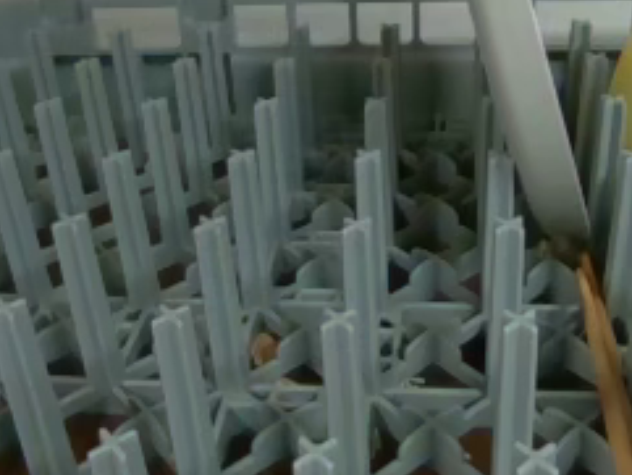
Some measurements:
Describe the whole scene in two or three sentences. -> A grey-green plastic rack with rows of upright pegs and a lattice base fills most of the view. A pale, flat object leans among the pegs on the right, with a thin orange-brown stick-like piece below it. Part of something yellow shows at the right edge, and the rack's back wall has a row of openings.
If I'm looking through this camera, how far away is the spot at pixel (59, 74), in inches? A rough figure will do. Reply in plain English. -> Somewhere near 22 in.
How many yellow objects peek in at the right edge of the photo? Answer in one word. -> One
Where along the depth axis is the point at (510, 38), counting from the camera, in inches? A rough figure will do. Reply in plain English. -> Roughly 12 in from the viewpoint.
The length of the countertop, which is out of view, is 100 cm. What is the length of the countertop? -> 100 cm
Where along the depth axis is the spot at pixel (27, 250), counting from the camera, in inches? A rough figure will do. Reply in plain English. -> That's 16 in.
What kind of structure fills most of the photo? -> A plastic rack with upright pegs
